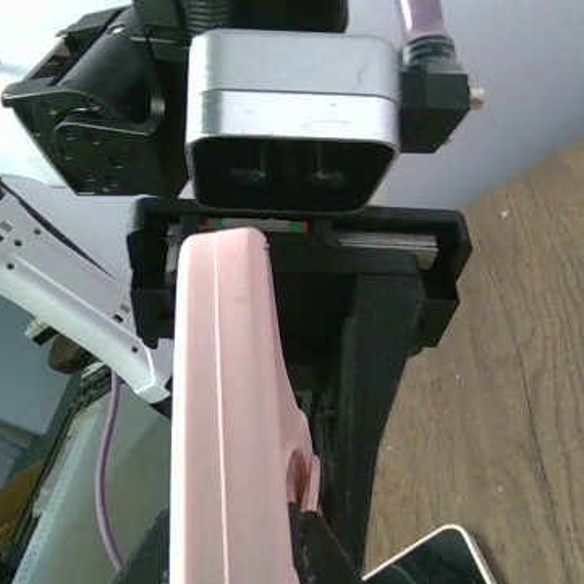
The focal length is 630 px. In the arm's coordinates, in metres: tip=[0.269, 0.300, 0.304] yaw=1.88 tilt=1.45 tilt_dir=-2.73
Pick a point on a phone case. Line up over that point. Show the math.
Phone case: pixel (225, 469)
Where the gripper would land: below the picture
Error right in the picture ≈ 0.017 m
Error up in the picture ≈ -0.012 m, ignoring height (the point only appears above the landing spot because of the viewpoint)
Picture right, in the arm's axes = (cos(yaw), sin(yaw)) = (cos(1.88), sin(1.88)) = (-0.304, 0.953)
Picture up, in the arm's axes = (-sin(yaw), cos(yaw)) = (-0.953, -0.304)
Move = error right * picture right + error up * picture up = 0.017 * (-0.304, 0.953) + (-0.012) * (-0.953, -0.304) = (0.006, 0.020) m
Target = tip + move = (0.269, 0.300) + (0.006, 0.020) = (0.275, 0.320) m
Distance to move = sqrt(0.006^2 + 0.020^2) = 0.021 m
Lined up already (within 0.02 m)? 0.021 >= 0.02, so no
